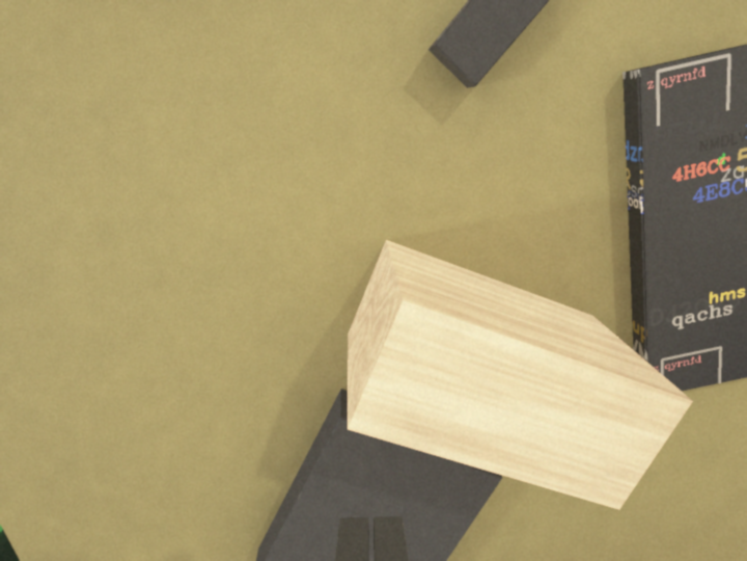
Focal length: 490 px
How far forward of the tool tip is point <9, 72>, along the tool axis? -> 16.5 cm
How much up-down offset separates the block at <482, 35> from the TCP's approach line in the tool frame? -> 13.5 cm up
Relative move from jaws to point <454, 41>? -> 4.1 cm right, 13.3 cm up, 15.0 cm forward
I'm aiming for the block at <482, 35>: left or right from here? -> Right
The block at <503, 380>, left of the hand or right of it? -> Right
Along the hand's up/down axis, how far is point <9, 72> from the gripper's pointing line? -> 12.1 cm up
